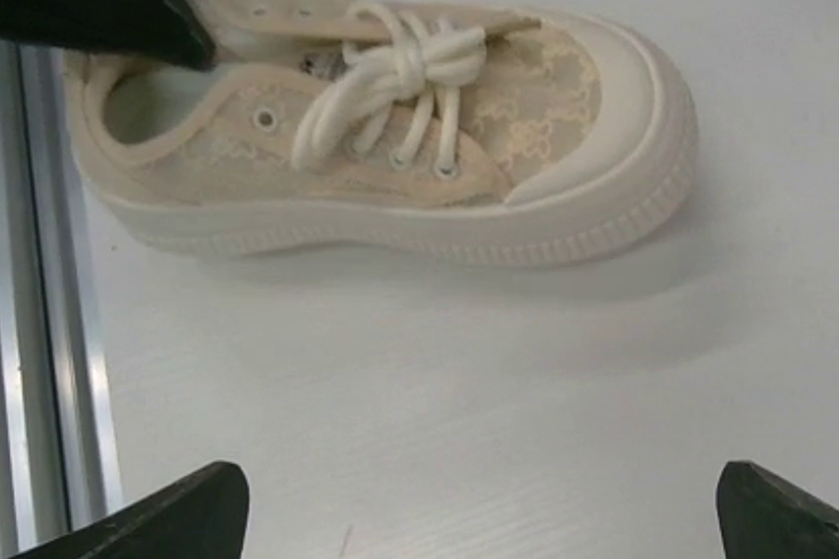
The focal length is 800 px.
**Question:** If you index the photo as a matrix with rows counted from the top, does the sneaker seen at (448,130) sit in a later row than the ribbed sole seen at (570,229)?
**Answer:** no

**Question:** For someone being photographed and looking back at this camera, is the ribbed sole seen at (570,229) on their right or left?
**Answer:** left

